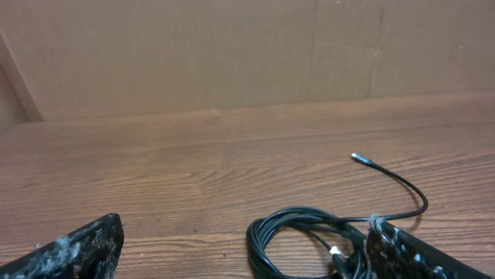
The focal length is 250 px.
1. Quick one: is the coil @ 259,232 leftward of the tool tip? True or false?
False.
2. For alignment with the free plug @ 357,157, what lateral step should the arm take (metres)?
0.174 m to the right.
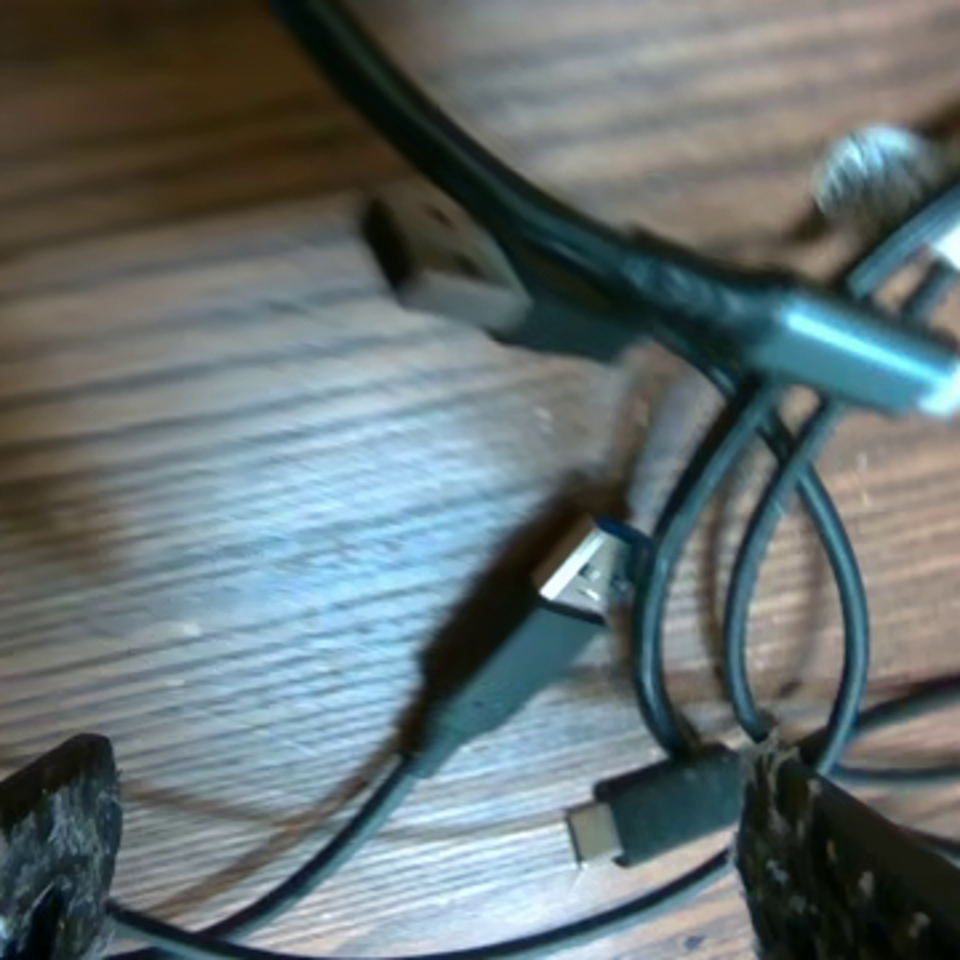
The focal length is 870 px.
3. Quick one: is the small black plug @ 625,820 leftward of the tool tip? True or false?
False.
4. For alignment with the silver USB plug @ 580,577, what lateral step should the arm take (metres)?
0.019 m to the right.
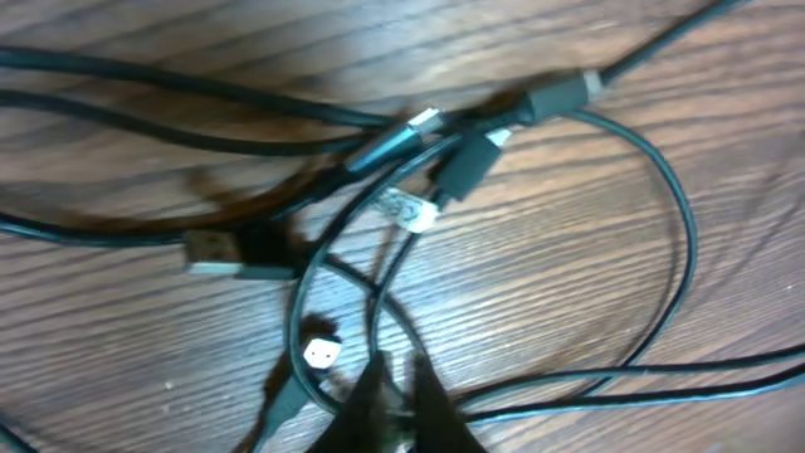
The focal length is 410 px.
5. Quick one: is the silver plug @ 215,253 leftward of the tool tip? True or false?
True.
